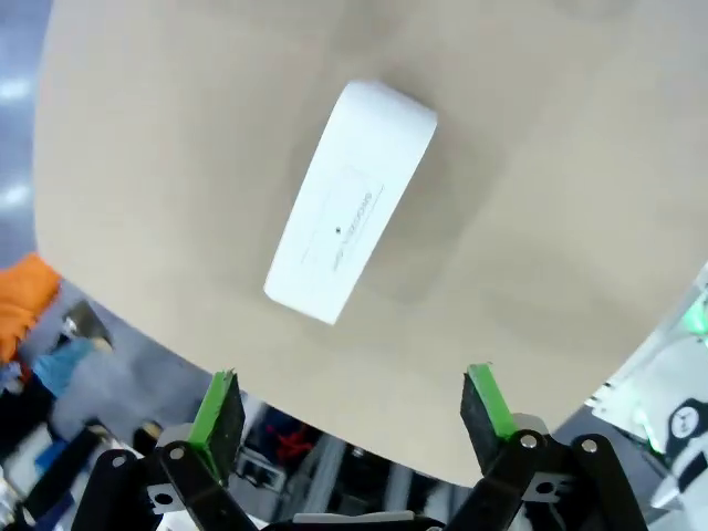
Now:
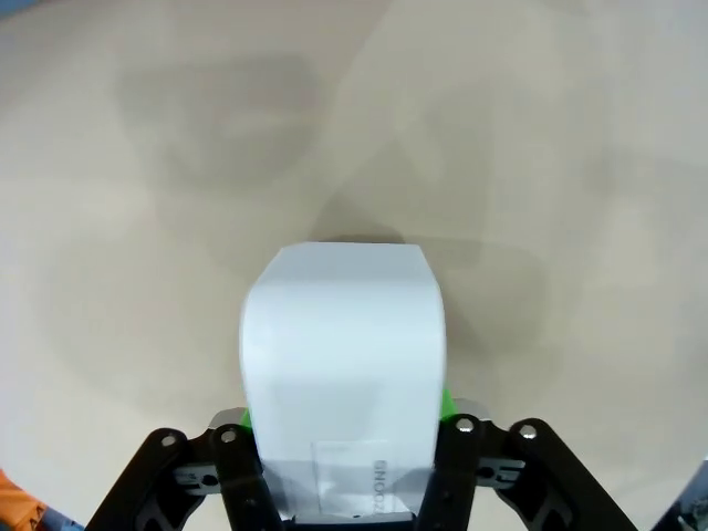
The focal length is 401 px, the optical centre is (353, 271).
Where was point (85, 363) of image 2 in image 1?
[177, 148]
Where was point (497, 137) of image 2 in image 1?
[496, 72]
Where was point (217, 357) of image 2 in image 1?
[282, 158]
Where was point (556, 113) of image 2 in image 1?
[538, 69]
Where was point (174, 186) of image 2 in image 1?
[293, 43]
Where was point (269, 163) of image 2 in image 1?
[358, 46]
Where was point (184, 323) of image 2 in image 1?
[268, 130]
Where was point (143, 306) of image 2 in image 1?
[243, 113]
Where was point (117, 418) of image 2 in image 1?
[185, 195]
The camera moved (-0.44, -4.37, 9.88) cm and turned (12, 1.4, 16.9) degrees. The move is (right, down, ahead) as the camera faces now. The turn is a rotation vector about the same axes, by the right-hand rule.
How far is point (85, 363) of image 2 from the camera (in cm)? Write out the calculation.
Match in image 1: (177, 148)
Lens distortion: too large to triangulate
Depth ≈ 18.8 cm
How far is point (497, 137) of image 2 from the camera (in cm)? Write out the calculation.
Match in image 1: (496, 72)
Lens distortion: too large to triangulate
Depth ≈ 13.6 cm
